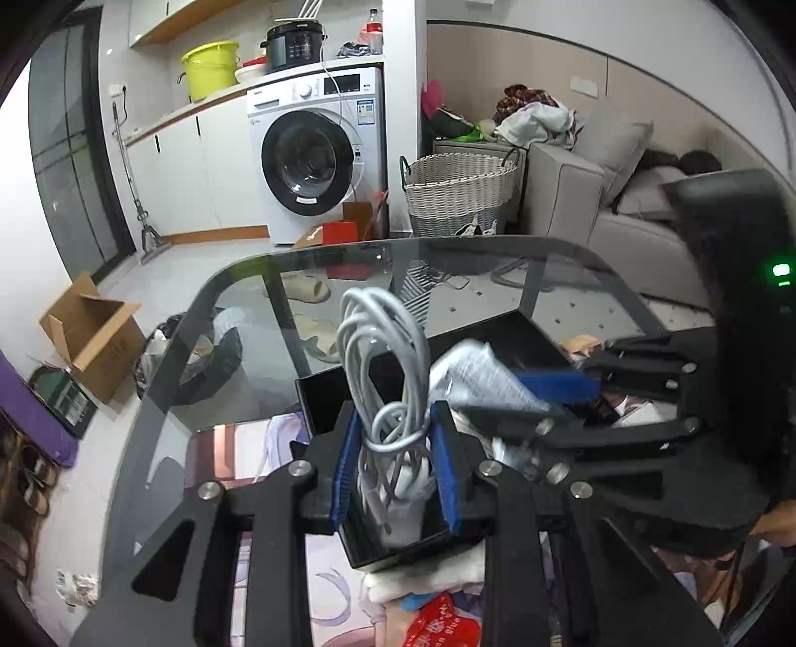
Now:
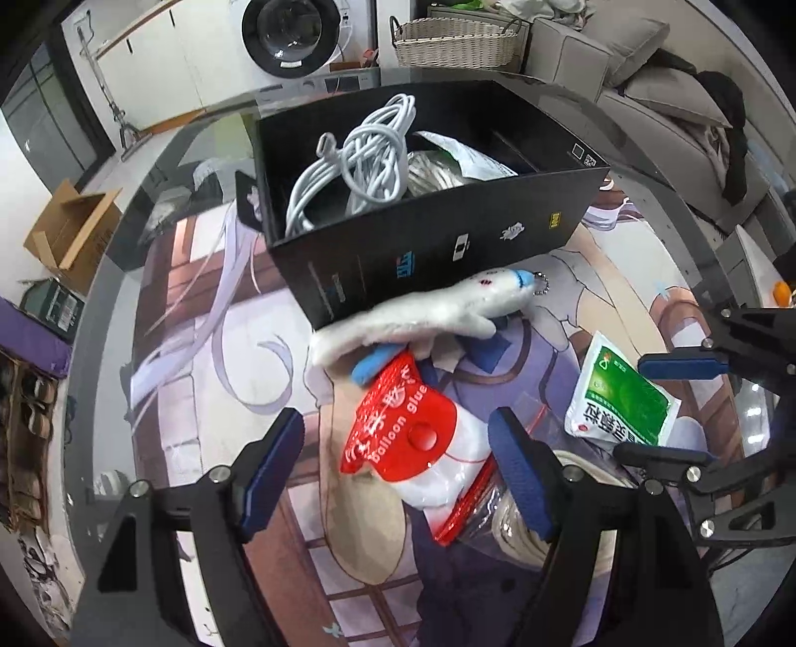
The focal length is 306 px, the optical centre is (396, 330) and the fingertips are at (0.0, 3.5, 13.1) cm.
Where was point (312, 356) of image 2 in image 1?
[367, 591]
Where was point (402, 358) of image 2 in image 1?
[440, 597]
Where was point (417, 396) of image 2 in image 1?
[453, 625]
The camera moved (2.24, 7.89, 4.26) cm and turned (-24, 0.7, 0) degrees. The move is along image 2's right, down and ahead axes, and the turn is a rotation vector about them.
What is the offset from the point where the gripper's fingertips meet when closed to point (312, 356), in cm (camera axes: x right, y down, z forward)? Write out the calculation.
In image 1: (367, 591)
Lens distortion: too large to triangulate
Depth ≈ 14.3 cm
Right of the camera = (x - centre x) · depth / focal length = (312 - 396) · 14.3 / 306 = -3.9 cm
Down from the camera = (y - centre y) · depth / focal length = (356 - 330) · 14.3 / 306 = 1.2 cm
Offset = (right, down, depth) - fingertips = (-3.9, 1.2, 14.3) - (0.0, 3.5, 13.1) = (-3.9, -2.3, 1.2) cm
Would closing now pinch that exact spot? no
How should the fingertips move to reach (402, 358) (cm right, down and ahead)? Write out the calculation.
In image 1: (440, 597)
Lens distortion: too large to triangulate
Depth ≈ 13.8 cm
Right of the camera = (x - centre x) · depth / focal length = (402 - 396) · 13.8 / 306 = 0.3 cm
Down from the camera = (y - centre y) · depth / focal length = (358 - 330) · 13.8 / 306 = 1.3 cm
Offset = (right, down, depth) - fingertips = (0.3, 1.3, 13.8) - (0.0, 3.5, 13.1) = (0.3, -2.2, 0.7) cm
Would closing now pinch that exact spot? no
